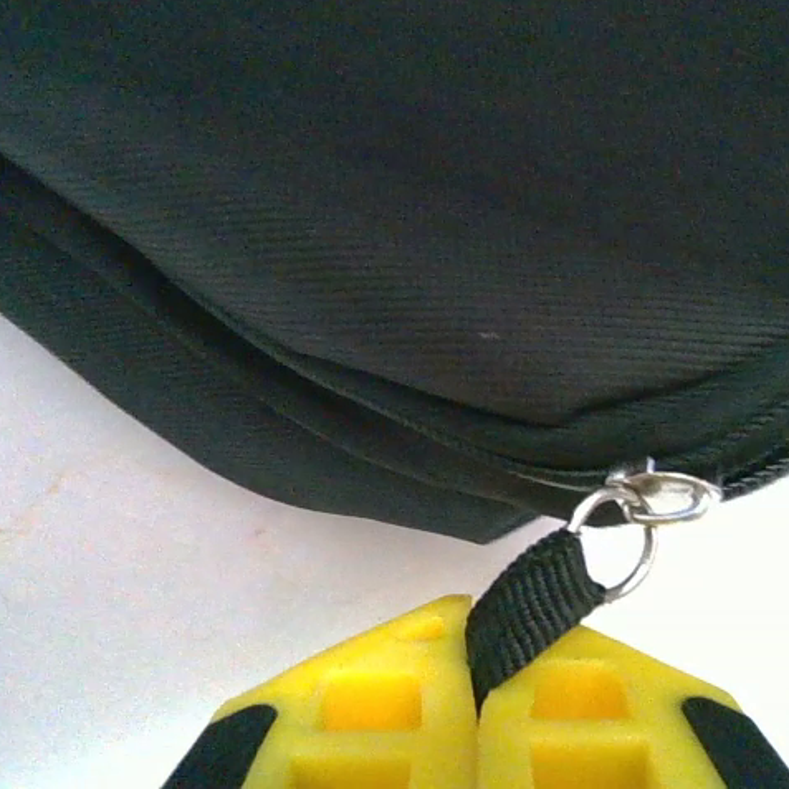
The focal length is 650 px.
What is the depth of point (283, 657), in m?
0.135
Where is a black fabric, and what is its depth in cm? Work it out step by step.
Position in the image: (543, 594)
Edge pixels: (468, 658), (584, 560)
Apparent span = sqrt((584 - 468)^2 + (658 - 560)^2) = 152 px
Real span: about 1.7 cm
Depth = focal length * real span / apparent span = 650 * 1.7 / 152 = 7.3 cm
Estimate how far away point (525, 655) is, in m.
0.071
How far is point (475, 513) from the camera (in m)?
0.127
